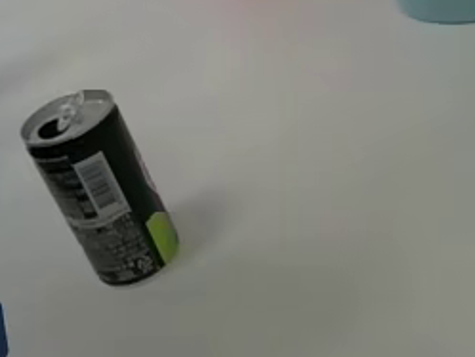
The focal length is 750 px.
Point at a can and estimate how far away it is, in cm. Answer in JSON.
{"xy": [100, 188], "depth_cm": 39.2}
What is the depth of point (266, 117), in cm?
54.5
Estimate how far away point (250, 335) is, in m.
0.367
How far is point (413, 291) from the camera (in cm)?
36.0
